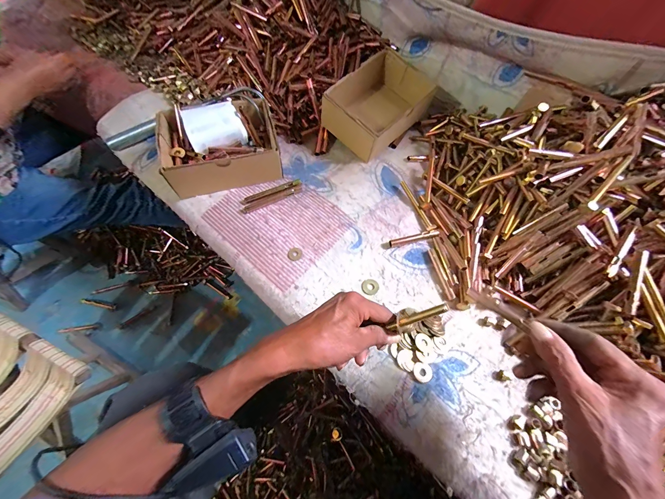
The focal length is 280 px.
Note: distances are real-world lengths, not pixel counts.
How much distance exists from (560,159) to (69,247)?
1.280 metres

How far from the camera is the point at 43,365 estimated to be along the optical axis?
1.738ft

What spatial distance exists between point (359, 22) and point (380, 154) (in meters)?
0.346

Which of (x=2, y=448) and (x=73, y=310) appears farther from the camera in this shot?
(x=73, y=310)

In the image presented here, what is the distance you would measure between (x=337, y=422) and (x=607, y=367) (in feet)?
1.758

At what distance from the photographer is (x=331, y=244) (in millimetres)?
460

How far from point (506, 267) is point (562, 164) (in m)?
0.168

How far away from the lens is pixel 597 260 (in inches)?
14.66

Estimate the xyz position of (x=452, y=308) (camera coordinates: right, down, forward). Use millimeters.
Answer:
(177, 87, 414)

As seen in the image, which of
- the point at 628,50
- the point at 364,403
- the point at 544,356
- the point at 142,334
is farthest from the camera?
the point at 142,334

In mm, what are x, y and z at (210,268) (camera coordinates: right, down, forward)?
(-409, 64, 948)

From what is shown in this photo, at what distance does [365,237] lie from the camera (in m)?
0.469

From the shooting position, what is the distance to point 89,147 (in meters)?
1.011

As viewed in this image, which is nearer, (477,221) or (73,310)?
(477,221)

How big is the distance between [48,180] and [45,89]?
0.207 meters

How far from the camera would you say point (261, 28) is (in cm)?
59.8

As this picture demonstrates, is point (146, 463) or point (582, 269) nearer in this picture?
point (146, 463)

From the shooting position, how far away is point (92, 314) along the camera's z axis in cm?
85.9

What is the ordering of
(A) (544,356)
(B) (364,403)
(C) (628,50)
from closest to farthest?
(A) (544,356)
(B) (364,403)
(C) (628,50)

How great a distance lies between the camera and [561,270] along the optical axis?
0.398m

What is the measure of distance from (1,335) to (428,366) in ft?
2.550

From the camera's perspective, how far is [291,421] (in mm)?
690

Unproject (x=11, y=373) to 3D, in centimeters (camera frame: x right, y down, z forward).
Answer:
(-59.7, 23.0, 52.5)
